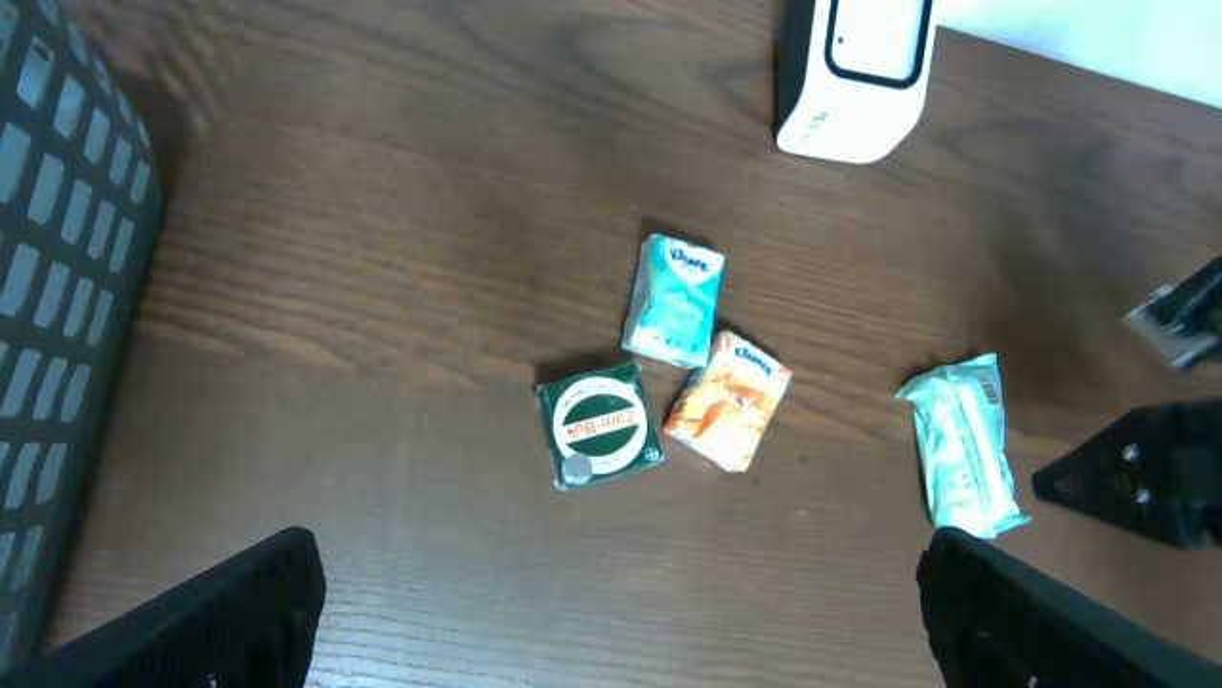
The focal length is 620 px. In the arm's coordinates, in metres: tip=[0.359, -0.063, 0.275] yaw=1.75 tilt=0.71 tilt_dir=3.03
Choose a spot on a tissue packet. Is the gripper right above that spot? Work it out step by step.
Tissue packet: pixel (951, 394)
Spot straight below the gripper: (495, 504)
Gap right in the image ≈ 0.297 m
Gap up in the image ≈ 0.074 m
Image right, in the arm's axes = (cos(yaw), sin(yaw)) = (cos(1.75), sin(1.75)) = (-0.178, 0.984)
Image up, in the arm's axes = (-sin(yaw), cos(yaw)) = (-0.984, -0.178)
Move = gap right × image right + gap up × image up = 0.297 × (-0.178, 0.984) + 0.074 × (-0.984, -0.178) = (-0.126, 0.279) m
Target = tip + move = (0.359, -0.063) + (-0.126, 0.279) = (0.233, 0.216) m
Length of the move = √((-0.126)² + 0.279²) = 0.306 m
Lined up (within 0.02 m)? 0.306 ≥ 0.02, so no
